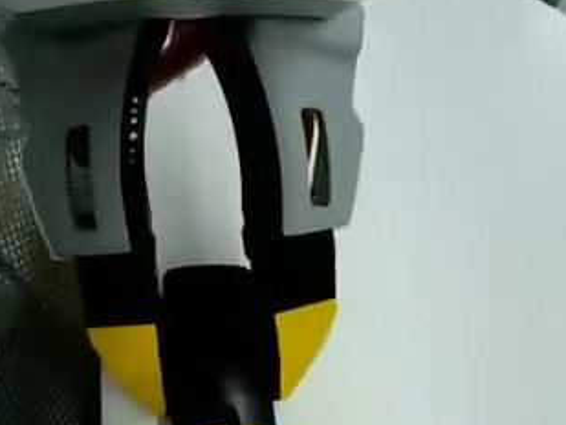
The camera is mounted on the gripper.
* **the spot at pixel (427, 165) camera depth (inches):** 9.8
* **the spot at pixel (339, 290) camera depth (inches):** 7.5
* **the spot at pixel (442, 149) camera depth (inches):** 10.3
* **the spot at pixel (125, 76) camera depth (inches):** 3.3
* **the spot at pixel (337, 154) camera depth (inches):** 4.3
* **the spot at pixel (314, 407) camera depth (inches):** 6.2
